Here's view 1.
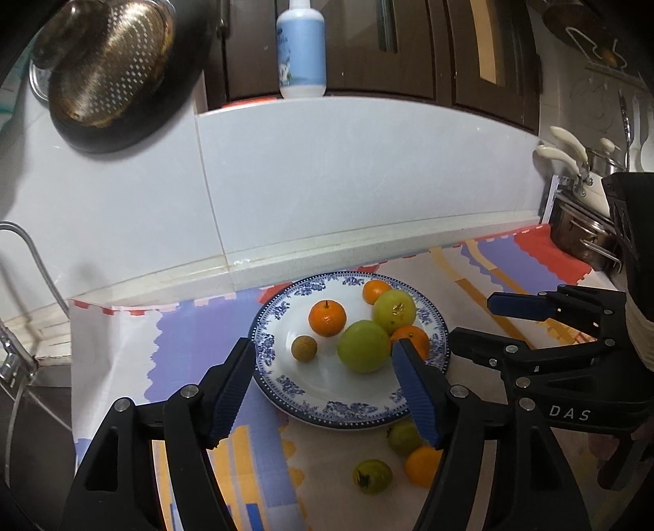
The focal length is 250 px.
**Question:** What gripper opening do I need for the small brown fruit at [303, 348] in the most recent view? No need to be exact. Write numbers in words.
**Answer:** three centimetres

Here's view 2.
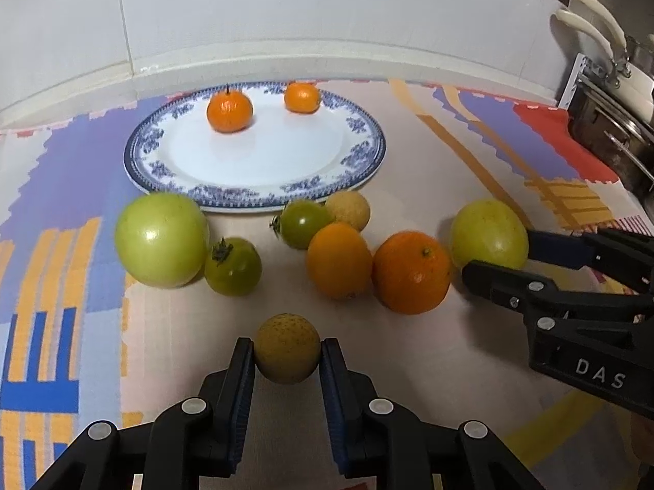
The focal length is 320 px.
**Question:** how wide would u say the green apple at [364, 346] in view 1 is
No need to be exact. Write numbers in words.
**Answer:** five centimetres

